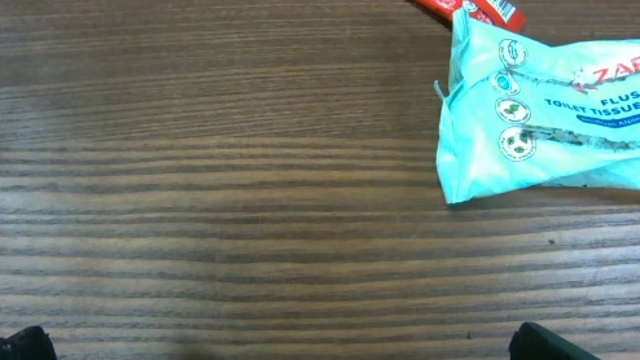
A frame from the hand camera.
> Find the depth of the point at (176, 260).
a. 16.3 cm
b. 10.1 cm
a. 16.3 cm
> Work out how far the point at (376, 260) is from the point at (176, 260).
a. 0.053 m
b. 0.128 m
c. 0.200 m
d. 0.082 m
d. 0.082 m
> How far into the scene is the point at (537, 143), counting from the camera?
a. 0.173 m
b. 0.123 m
a. 0.173 m
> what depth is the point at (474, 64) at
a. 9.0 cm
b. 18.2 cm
b. 18.2 cm
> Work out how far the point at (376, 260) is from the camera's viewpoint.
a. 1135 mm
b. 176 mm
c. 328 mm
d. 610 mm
b. 176 mm
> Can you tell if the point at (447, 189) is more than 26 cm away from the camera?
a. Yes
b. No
b. No
